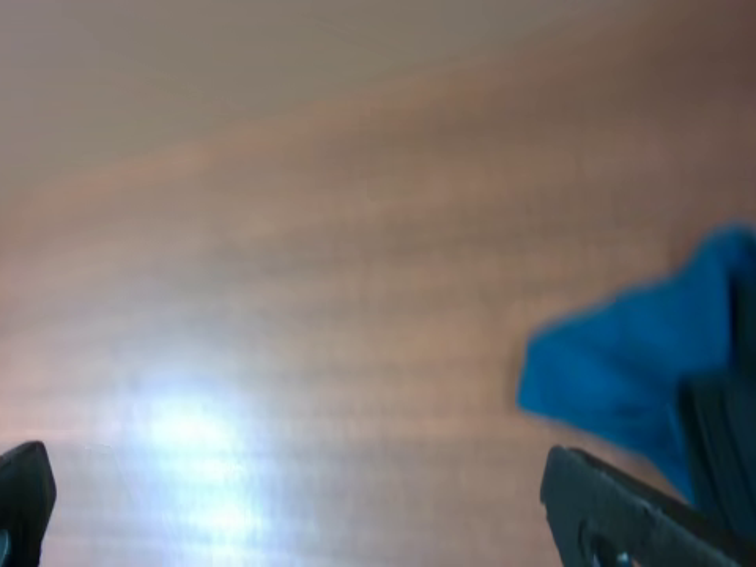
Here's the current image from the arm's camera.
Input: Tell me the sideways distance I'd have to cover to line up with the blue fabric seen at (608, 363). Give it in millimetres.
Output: right 189
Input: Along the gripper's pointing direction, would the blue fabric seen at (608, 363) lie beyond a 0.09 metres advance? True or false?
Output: True
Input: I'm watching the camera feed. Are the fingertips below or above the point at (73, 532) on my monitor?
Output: Above
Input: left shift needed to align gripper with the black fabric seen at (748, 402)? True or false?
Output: False
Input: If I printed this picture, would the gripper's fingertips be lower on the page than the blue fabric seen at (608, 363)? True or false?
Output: True
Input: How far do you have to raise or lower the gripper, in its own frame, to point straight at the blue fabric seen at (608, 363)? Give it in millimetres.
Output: down 110
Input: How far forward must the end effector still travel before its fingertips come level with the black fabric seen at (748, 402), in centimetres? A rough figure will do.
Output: 15
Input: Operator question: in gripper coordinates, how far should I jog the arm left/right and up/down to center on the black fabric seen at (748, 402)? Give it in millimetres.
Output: right 233, down 99
